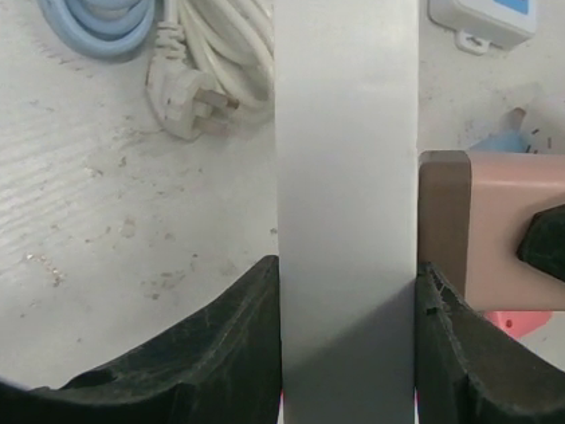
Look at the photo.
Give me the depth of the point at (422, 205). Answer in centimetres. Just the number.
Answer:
14.0
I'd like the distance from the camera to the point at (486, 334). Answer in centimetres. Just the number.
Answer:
9.0
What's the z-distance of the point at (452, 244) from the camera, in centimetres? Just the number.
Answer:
14.1
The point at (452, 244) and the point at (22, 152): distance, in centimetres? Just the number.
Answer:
21.9
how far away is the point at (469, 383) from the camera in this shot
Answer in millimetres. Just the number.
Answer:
70
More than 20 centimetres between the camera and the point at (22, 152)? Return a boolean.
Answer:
true
